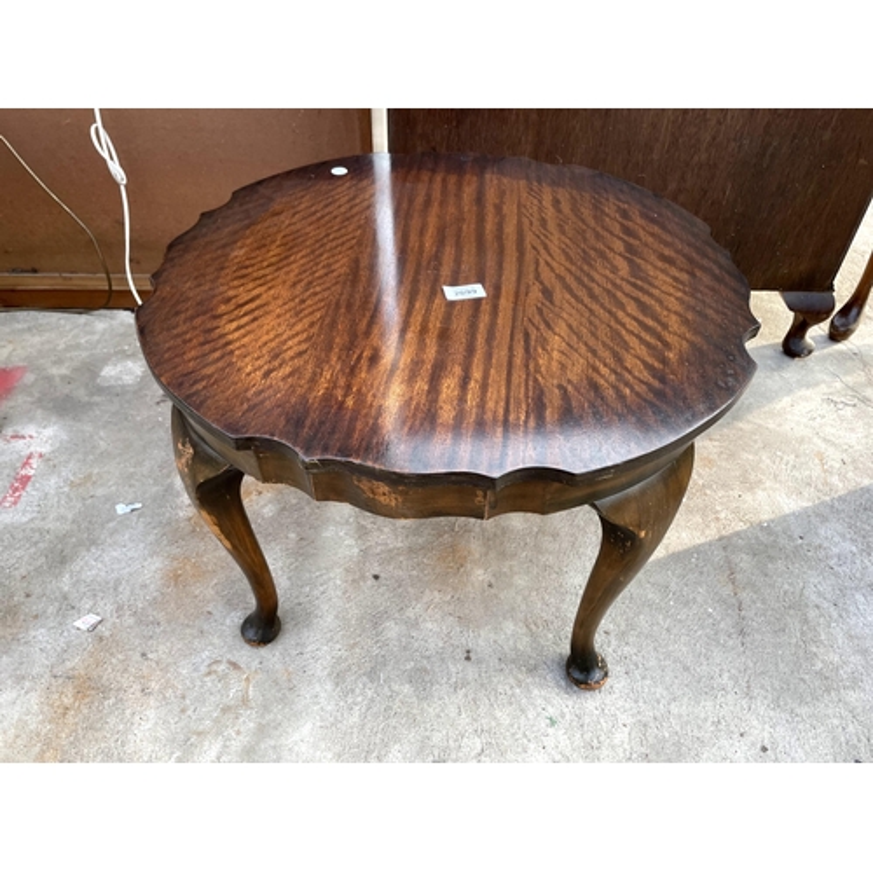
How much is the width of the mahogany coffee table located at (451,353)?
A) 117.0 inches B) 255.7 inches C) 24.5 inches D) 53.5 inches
C
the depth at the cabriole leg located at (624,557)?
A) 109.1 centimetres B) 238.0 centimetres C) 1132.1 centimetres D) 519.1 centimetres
A
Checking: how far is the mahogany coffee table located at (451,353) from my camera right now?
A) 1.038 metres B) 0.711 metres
A
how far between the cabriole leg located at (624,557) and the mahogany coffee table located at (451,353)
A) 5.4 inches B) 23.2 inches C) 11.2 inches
C
